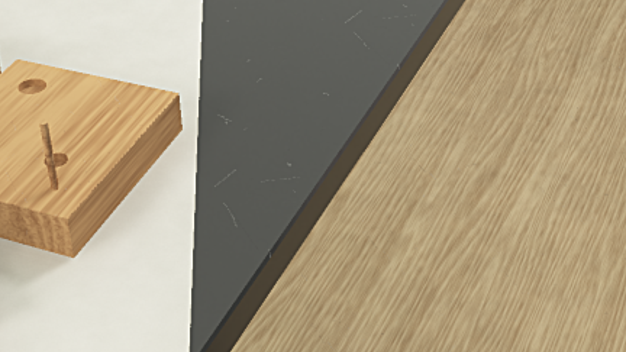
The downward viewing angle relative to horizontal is 37°.
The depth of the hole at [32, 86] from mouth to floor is 6 millimeters.
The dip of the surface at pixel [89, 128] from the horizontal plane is 0°.
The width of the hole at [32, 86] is 20 millimeters.
